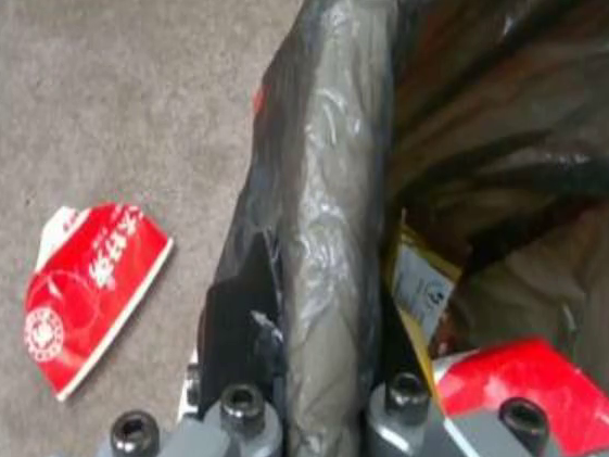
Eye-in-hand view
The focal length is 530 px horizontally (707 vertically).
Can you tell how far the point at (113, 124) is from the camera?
Approx. 25.7 inches.
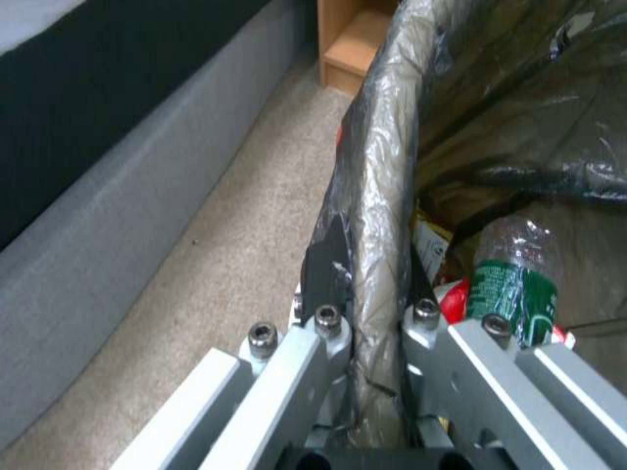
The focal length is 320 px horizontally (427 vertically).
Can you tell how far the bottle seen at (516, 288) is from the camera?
Approx. 8.9 inches.
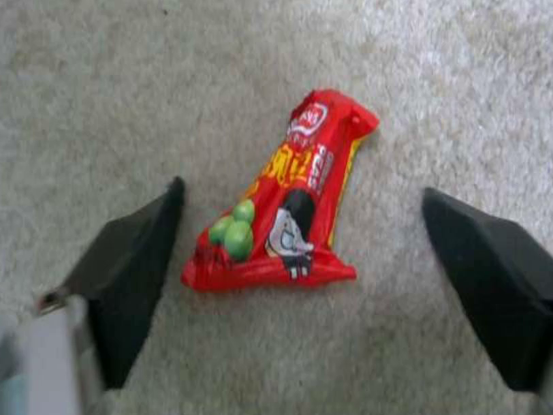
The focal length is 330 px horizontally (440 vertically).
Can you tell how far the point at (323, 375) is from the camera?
Approx. 4.2 inches.
